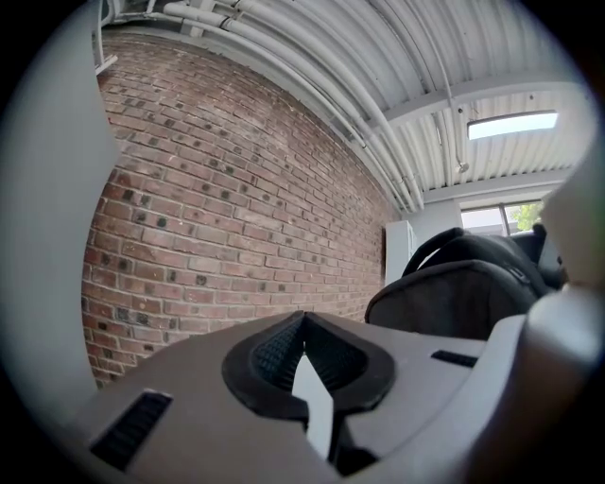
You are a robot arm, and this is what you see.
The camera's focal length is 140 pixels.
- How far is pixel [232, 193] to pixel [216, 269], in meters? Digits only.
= 0.324
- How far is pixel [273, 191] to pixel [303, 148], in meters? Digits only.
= 0.439
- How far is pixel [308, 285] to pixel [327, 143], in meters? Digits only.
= 1.138
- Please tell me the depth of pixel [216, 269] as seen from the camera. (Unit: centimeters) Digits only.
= 50.1
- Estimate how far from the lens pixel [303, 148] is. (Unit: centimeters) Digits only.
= 86.4
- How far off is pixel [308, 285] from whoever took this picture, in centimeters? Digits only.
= 79.9
